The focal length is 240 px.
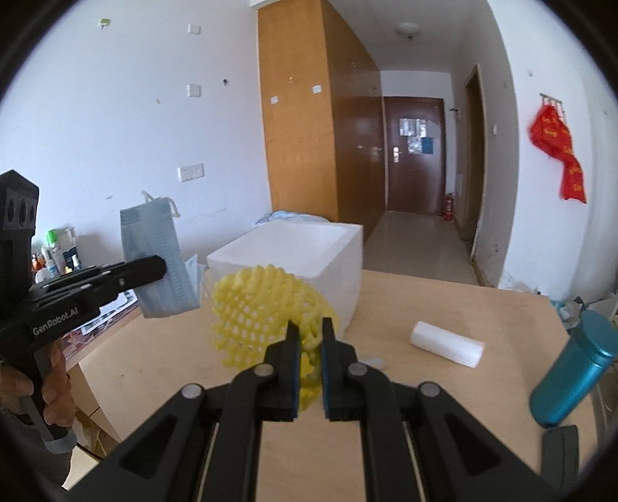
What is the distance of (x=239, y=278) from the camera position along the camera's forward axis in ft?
0.421

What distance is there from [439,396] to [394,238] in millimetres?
2917

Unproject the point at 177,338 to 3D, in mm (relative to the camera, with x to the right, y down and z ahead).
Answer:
(-248, 143, 380)

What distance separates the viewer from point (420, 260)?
2.203 meters

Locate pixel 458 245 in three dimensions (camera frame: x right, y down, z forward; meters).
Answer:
(1.812, -0.216, 2.475)

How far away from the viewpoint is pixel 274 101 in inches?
59.14

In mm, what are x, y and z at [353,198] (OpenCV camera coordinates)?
(398, -580, 2068)

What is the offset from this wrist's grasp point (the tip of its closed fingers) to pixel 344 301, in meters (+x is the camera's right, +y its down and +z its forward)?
(0.050, 0.019, 0.209)

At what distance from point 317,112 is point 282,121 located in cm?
29.0

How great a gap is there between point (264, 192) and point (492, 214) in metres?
1.899

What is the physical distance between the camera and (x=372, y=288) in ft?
1.634

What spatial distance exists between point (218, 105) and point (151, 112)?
505mm

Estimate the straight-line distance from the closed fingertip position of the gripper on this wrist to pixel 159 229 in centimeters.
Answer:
12.6

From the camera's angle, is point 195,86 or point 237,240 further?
point 195,86

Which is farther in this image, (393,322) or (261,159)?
(261,159)

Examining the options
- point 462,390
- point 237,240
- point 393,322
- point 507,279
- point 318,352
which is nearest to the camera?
point 318,352

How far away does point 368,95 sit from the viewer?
225.3cm

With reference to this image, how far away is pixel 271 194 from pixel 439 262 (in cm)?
173.3

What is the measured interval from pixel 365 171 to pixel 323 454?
257.6 cm

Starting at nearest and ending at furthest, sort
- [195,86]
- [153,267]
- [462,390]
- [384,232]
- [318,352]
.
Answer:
[318,352] → [153,267] → [462,390] → [195,86] → [384,232]

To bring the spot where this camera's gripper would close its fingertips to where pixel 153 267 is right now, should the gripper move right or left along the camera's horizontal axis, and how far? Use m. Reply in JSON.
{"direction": "left", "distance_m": 0.111}

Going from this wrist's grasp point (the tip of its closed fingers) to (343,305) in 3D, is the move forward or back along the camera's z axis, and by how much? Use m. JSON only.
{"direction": "forward", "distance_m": 0.204}

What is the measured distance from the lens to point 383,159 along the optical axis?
337.2cm

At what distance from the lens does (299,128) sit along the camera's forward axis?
1539mm

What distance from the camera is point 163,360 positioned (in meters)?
0.328

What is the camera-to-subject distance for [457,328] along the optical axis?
348mm

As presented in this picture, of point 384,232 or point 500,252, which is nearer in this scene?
point 500,252
